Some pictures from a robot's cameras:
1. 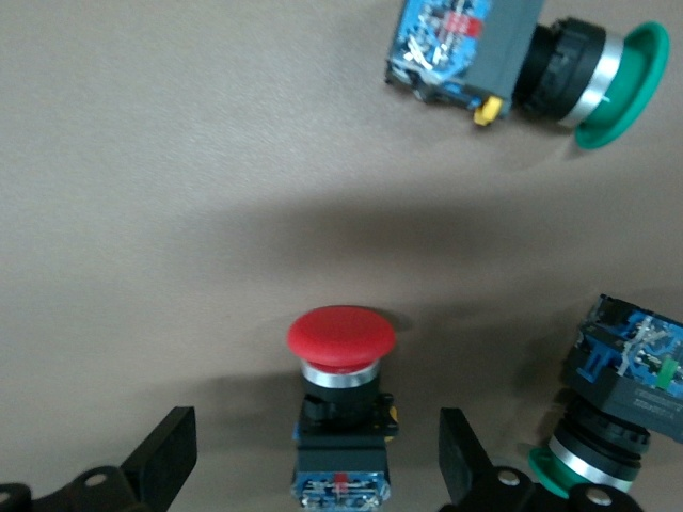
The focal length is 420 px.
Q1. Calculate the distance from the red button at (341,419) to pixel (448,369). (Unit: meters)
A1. 0.052

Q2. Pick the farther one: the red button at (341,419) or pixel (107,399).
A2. pixel (107,399)

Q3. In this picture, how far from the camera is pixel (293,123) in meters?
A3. 0.154

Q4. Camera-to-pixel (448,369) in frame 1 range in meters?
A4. 0.176

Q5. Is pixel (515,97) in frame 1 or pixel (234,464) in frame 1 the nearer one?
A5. pixel (515,97) in frame 1

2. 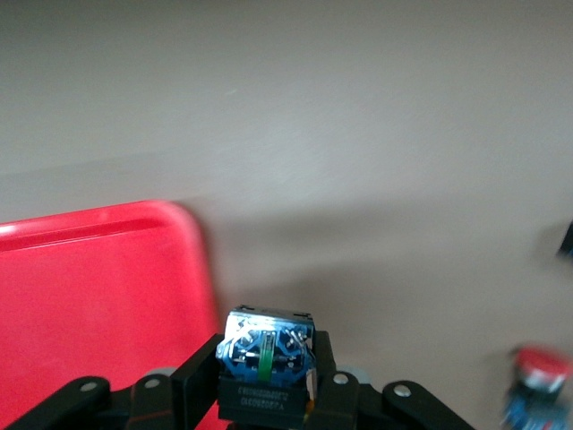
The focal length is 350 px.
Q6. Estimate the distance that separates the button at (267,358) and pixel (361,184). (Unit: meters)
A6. 0.206

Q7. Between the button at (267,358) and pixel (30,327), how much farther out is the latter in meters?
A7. 0.194

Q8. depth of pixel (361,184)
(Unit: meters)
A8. 0.303

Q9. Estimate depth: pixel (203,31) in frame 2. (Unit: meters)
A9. 0.295

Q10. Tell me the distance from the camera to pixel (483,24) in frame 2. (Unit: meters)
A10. 0.288

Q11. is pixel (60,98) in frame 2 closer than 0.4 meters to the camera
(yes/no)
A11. Yes.

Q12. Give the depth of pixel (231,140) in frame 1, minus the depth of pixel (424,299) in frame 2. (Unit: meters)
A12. -0.155

